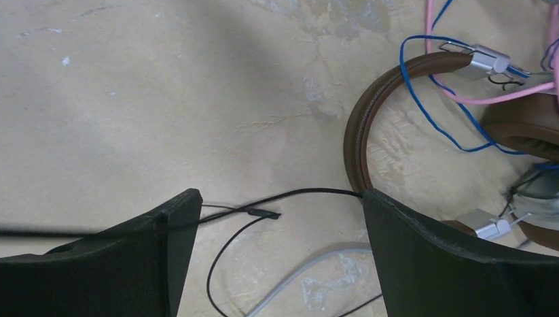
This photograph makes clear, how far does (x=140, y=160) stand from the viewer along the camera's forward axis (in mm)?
232

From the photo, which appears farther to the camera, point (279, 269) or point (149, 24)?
point (279, 269)

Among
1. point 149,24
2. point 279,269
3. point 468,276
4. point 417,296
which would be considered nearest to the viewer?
point 468,276

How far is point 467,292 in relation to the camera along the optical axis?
0.063m

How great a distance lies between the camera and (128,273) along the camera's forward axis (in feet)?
0.262

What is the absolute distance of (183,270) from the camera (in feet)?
0.403

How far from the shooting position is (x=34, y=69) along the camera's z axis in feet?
0.712

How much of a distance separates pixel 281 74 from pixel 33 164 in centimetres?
20.2

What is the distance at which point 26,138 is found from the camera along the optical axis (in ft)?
0.729

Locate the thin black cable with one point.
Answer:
(310, 190)

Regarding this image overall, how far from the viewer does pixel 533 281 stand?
0.047 metres

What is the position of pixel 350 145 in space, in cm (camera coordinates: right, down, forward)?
(5.5, -1.0, 22.5)

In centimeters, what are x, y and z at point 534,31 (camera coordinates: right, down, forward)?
(21.8, -10.8, 24.7)

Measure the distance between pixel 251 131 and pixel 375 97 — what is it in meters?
0.097

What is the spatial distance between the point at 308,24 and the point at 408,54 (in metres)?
0.085

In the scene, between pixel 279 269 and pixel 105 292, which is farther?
pixel 279 269

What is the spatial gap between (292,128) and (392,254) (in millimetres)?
148

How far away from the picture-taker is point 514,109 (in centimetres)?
20.7
